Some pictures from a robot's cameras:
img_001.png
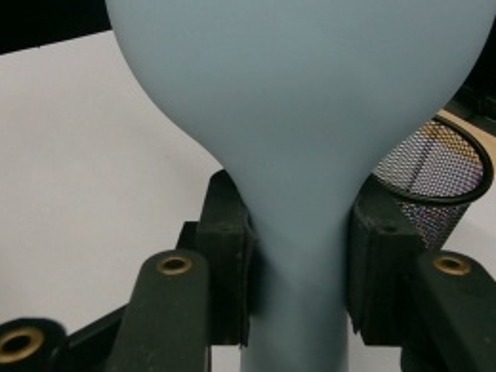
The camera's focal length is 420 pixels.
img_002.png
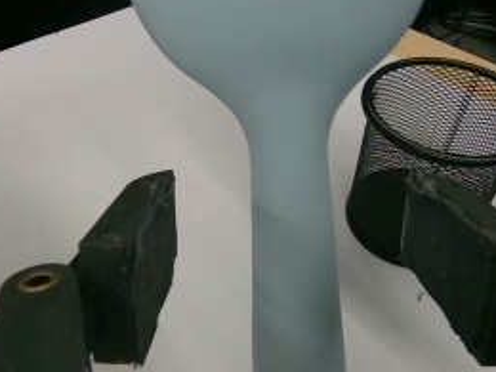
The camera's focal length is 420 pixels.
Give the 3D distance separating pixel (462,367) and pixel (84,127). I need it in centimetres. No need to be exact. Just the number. 33
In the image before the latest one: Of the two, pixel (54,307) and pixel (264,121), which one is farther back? pixel (54,307)
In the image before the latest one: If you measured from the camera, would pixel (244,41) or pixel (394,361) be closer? pixel (244,41)
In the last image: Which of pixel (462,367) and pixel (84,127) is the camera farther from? pixel (84,127)
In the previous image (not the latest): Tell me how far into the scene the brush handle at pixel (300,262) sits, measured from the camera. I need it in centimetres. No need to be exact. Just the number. 9
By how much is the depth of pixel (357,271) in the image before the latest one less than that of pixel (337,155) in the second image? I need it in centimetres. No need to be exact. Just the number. 25
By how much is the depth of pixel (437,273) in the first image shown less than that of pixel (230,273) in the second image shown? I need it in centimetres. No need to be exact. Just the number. 19
